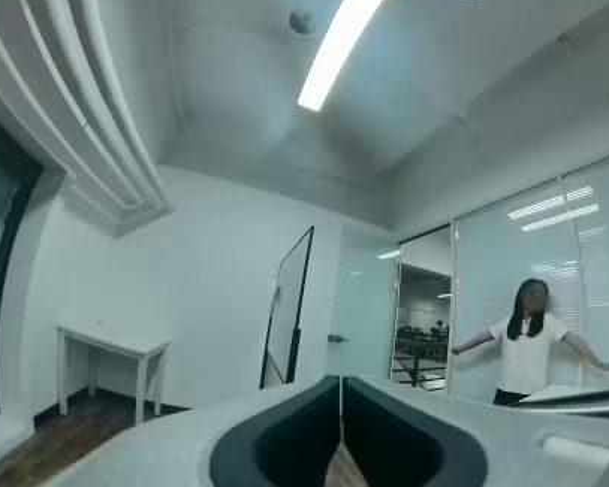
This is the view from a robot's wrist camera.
the surface at (148, 194) camera range (m):
2.06
the surface at (316, 329) camera range (m):
2.35
the surface at (340, 226) camera range (m):
2.78
the surface at (228, 123) camera range (m):
2.82
